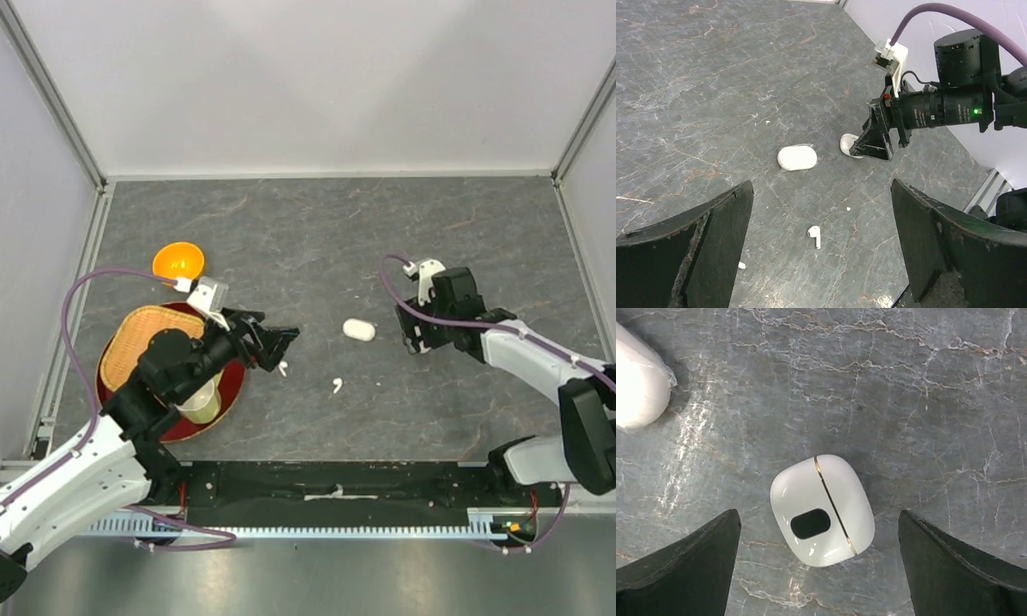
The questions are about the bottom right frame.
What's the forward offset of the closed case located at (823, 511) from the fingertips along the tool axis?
Looks like 6 mm.
